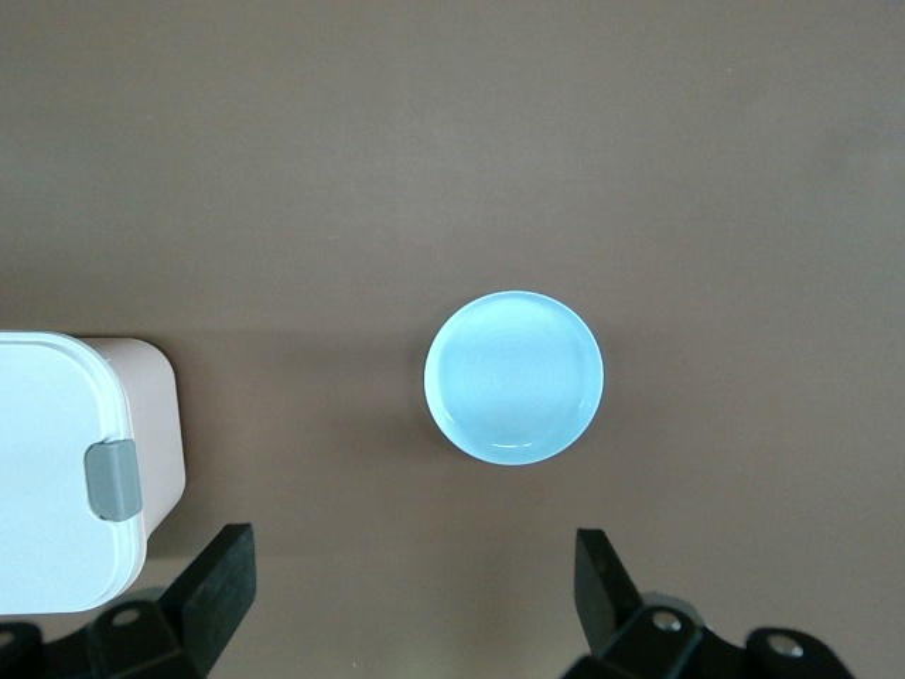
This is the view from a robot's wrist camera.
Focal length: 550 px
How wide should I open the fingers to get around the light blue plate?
18.5 cm
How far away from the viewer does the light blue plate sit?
57.4 cm
